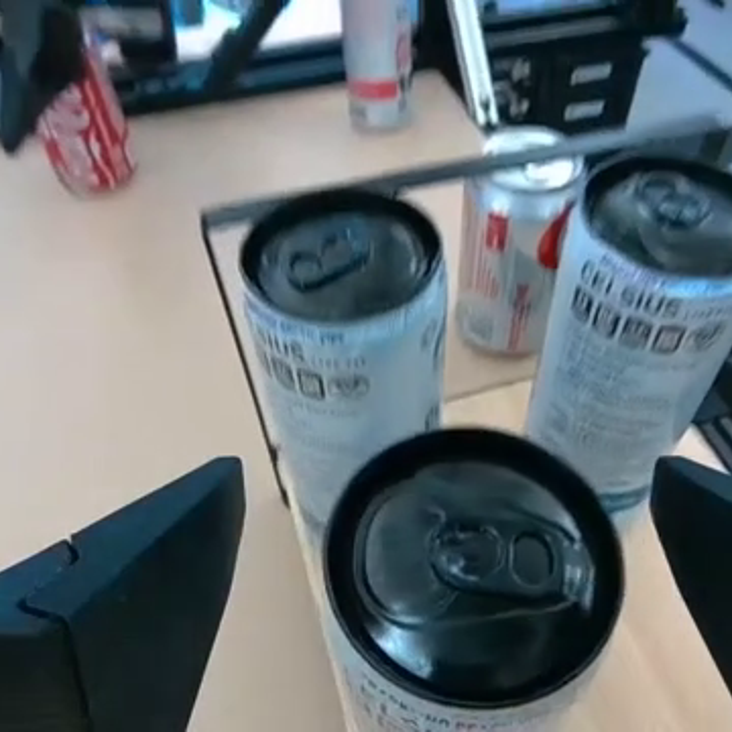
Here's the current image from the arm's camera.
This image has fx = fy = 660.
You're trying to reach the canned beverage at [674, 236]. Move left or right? Right.
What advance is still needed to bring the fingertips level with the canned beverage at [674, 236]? Approximately 8.6 centimeters.
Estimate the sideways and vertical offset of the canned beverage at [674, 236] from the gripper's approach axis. 6.8 centimeters to the right, 2.9 centimeters up.
